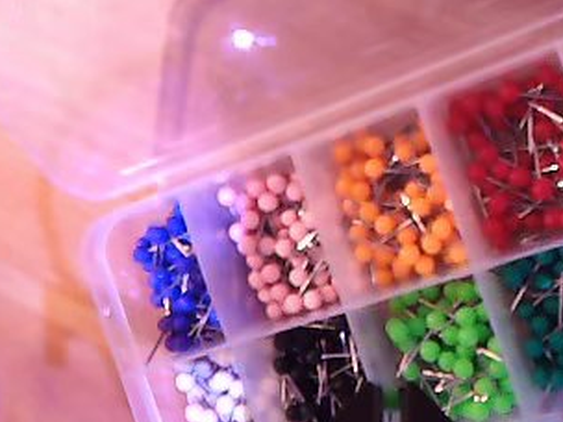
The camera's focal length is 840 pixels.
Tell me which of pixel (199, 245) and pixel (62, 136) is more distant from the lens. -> pixel (62, 136)
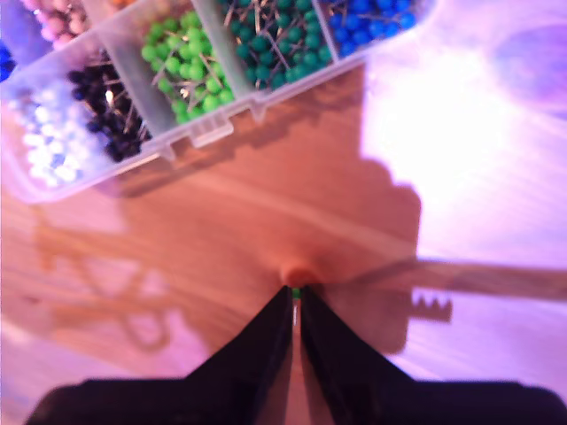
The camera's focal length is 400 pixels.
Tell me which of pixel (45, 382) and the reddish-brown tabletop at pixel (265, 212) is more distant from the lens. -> pixel (45, 382)
